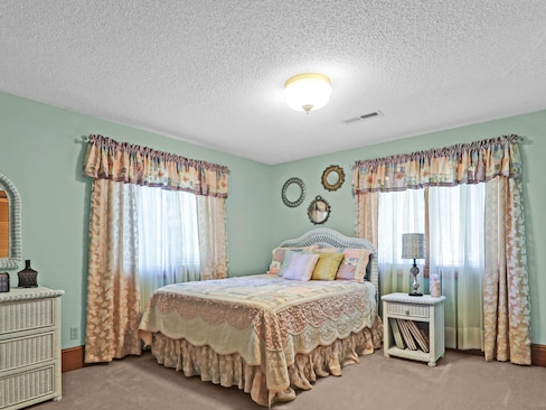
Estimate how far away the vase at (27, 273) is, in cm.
294.6
